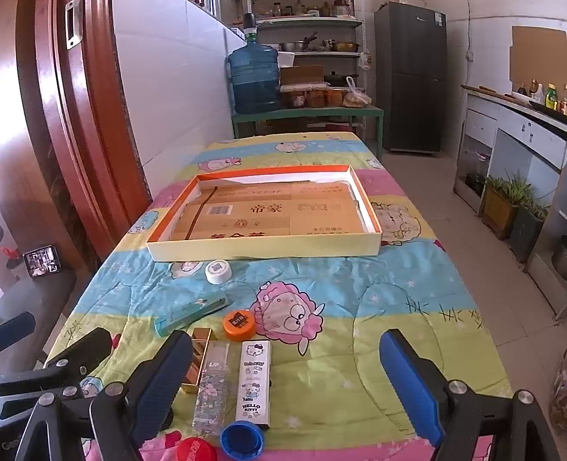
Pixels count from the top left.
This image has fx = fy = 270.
Prompt: Can you tell me whether point (x=399, y=384) or the red cap at (x=196, y=456) is closer to the camera?
[A] the red cap at (x=196, y=456)
[B] point (x=399, y=384)
Response: [B] point (x=399, y=384)

Prompt: Can you tell how far the blue cap at (x=242, y=434) is from the camera?
[A] 0.64 m
[B] 0.24 m
[C] 0.15 m
[D] 0.39 m
Response: [C] 0.15 m

Prompt: how much further is point (x=215, y=155) than the shallow cardboard-lined box at (x=265, y=247) from the cam
[A] 0.11 m
[B] 0.43 m
[C] 0.27 m
[D] 0.17 m
Response: [B] 0.43 m

Prompt: Where along the depth axis is the Hello Kitty lighter at (x=254, y=382), counting from the camera?
[A] 0.18 m
[B] 0.28 m
[C] 0.12 m
Response: [A] 0.18 m

Prompt: Let me know the depth of point (x=84, y=243).
[A] 0.50 m
[B] 0.17 m
[C] 0.10 m
[D] 0.29 m
Response: [A] 0.50 m

